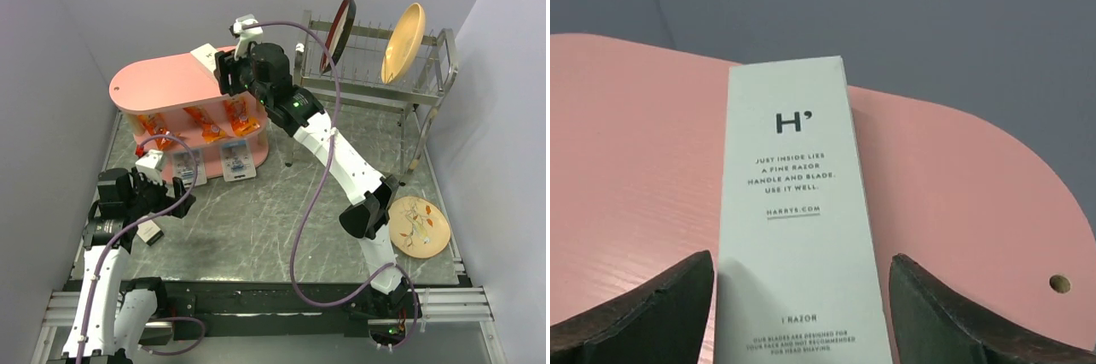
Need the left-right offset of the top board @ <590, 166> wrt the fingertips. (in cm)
11.2 to the left
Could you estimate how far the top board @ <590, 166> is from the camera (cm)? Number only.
23.1
